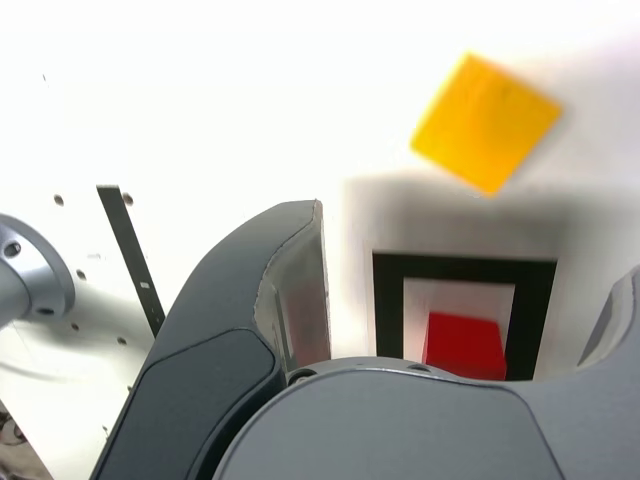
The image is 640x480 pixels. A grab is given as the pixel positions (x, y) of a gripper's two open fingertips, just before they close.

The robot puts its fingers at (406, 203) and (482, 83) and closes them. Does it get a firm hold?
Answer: No

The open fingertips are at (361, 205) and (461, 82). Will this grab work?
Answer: No

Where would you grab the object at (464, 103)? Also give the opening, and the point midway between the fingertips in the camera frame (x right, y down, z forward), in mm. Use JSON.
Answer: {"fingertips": [[414, 79], [535, 151]], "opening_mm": 63, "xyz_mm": [70, -56, 172]}

